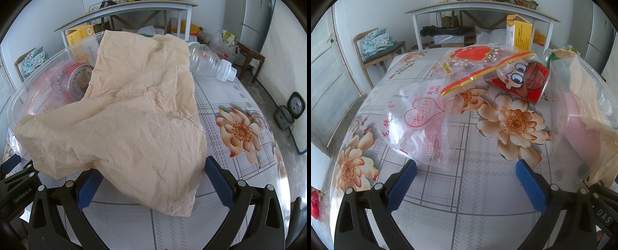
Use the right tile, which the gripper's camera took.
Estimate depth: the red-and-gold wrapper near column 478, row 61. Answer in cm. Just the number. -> 13.3
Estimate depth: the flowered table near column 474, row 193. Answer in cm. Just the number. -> 9.6
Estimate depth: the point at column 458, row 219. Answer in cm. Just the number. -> 8.0
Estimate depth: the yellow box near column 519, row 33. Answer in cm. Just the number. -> 13.7
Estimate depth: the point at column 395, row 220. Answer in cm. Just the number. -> 7.4
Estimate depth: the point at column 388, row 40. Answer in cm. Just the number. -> 78.6
